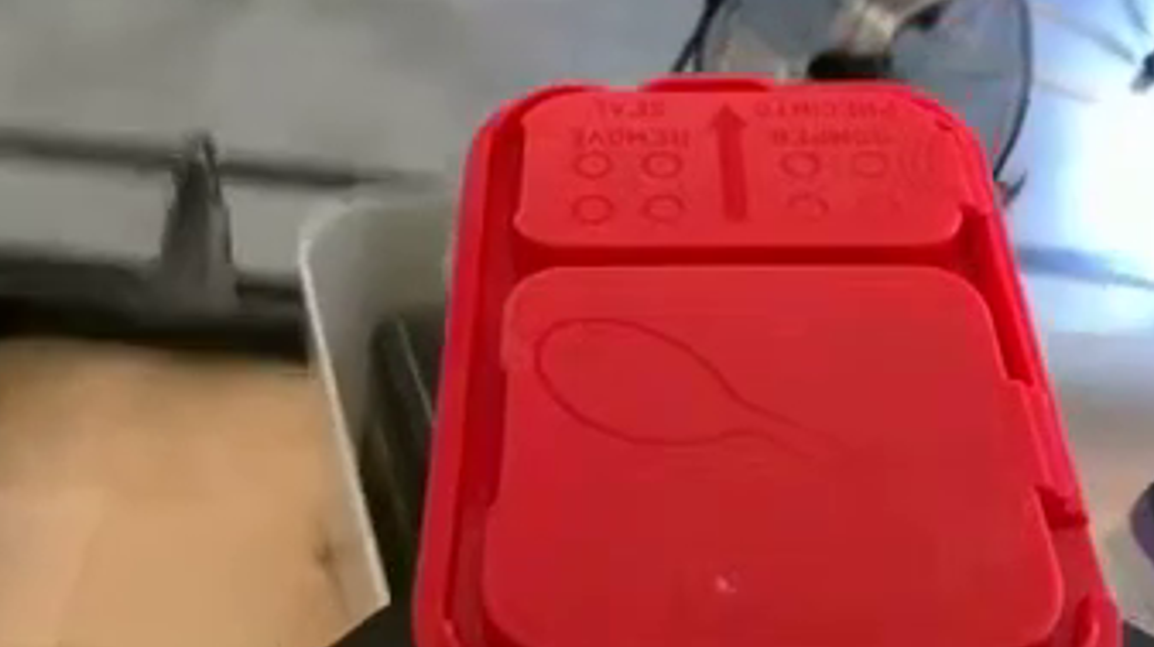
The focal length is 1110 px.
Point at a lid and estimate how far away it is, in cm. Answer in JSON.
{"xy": [758, 590], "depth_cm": 7.1}
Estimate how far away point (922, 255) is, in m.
0.087
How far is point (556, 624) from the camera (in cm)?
7.0
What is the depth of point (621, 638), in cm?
6.9
